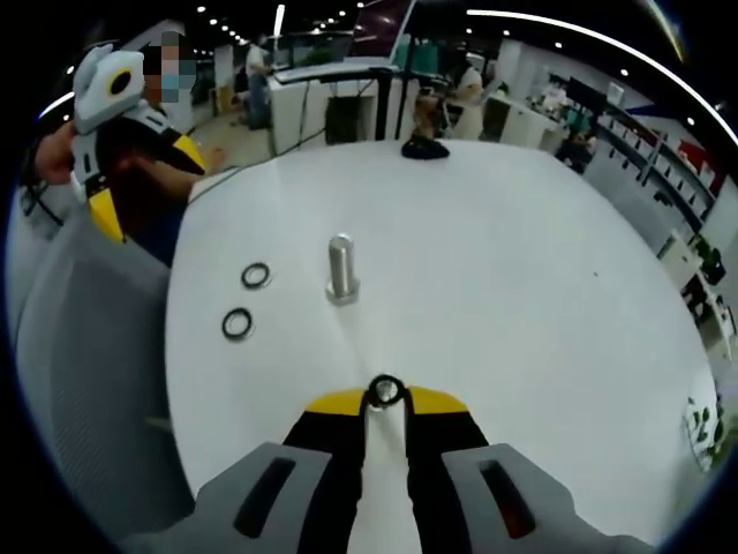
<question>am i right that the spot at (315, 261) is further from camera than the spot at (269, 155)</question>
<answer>nope</answer>
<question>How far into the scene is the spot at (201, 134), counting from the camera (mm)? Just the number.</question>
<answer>2994</answer>
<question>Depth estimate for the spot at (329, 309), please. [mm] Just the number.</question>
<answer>222</answer>
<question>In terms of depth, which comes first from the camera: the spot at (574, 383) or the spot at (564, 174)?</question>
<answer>spot at (574, 383)</answer>
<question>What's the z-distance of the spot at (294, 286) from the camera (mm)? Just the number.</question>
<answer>235</answer>
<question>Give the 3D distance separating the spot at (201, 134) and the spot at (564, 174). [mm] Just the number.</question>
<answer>5103</answer>
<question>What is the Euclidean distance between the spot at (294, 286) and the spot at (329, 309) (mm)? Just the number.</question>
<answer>45</answer>
